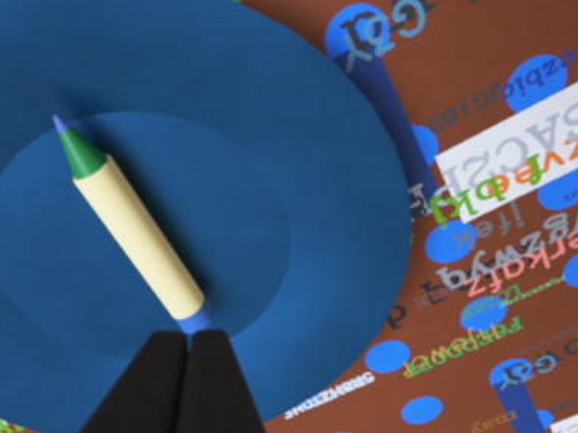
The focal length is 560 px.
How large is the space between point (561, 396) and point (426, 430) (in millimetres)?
84

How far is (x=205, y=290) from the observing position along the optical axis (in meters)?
0.265

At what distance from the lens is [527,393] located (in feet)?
1.135

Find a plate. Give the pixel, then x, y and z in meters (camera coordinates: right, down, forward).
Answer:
(194, 145), at (-0.038, -0.028, 0.225)

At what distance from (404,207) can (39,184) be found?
15.0 centimetres

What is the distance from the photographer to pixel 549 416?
36.1cm

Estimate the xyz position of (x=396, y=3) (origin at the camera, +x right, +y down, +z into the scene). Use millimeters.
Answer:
(39, -78, 212)

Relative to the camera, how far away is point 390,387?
1.071ft

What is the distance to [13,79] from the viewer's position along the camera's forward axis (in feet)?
0.633

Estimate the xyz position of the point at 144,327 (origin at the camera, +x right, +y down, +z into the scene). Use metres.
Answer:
(-0.072, 0.055, 0.271)

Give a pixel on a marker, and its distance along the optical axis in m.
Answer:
(134, 230), 0.220 m

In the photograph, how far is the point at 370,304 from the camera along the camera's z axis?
265 millimetres

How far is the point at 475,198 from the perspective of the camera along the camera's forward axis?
263 mm

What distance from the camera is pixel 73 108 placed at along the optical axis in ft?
0.682
